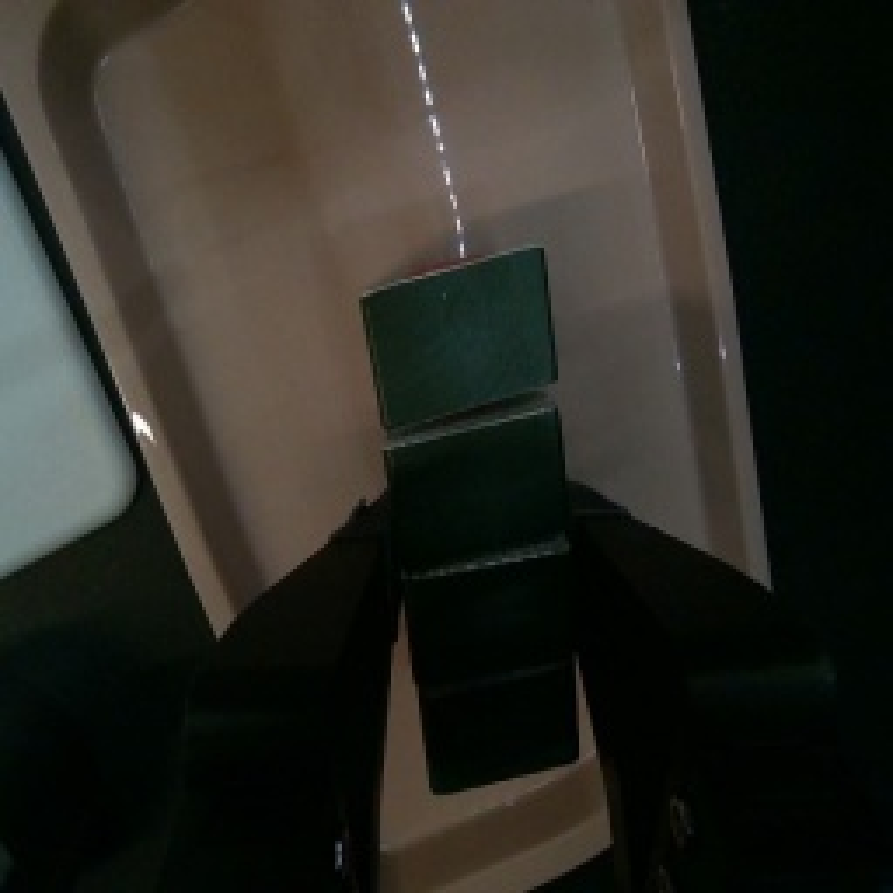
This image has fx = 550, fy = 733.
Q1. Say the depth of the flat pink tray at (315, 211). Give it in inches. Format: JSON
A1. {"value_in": 5.5}

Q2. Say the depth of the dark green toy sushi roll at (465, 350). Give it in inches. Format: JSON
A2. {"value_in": 4.2}

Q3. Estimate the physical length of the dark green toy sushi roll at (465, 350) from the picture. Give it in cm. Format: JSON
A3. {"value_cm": 3.6}

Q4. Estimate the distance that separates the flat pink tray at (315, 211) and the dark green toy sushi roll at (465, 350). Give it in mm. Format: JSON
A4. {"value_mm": 58}

